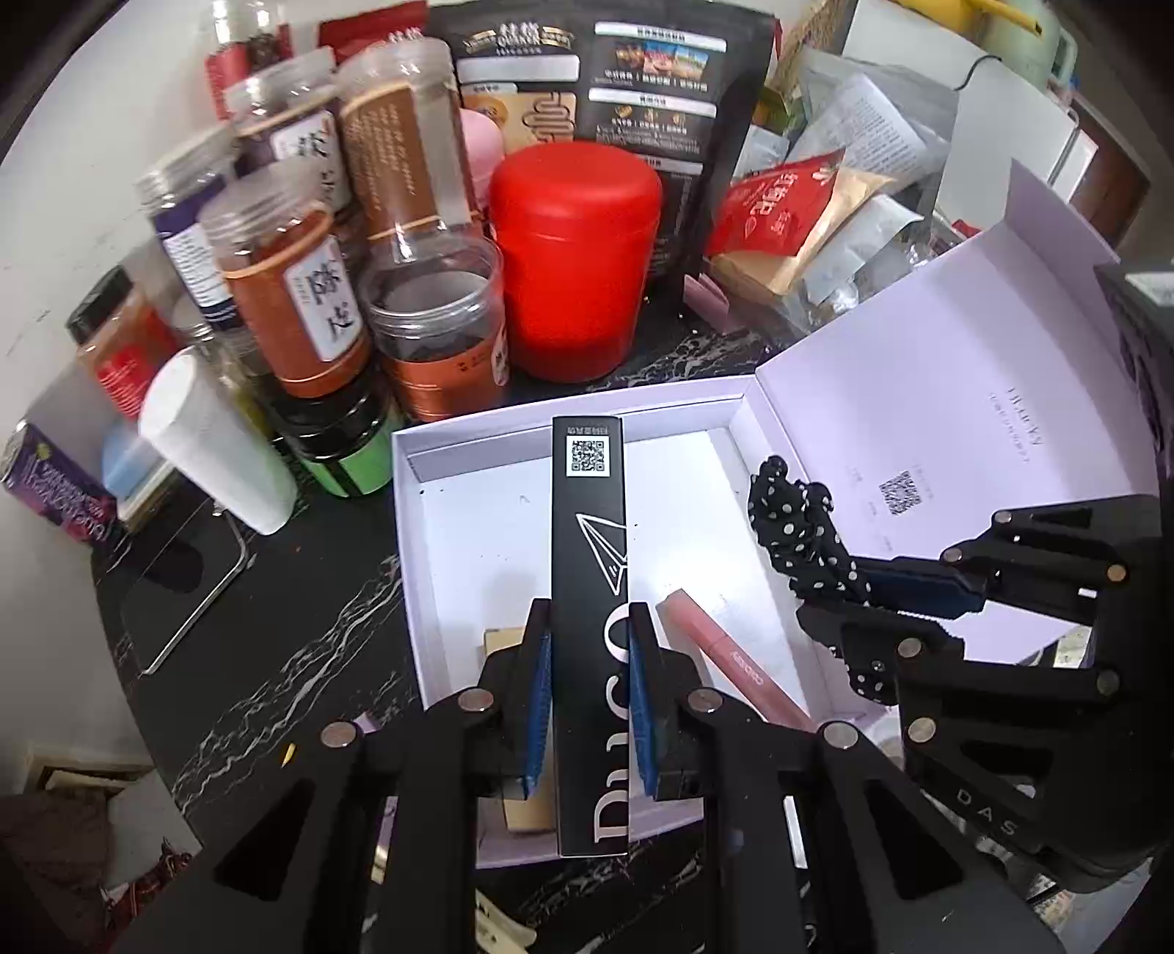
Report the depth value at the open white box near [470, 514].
~26.7 cm.
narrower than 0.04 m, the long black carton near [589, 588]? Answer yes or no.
Yes.
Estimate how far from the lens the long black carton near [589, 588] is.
~10.4 cm.
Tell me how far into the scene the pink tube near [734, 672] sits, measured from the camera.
~20.5 cm.
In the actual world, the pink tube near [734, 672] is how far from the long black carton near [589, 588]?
~14.2 cm.
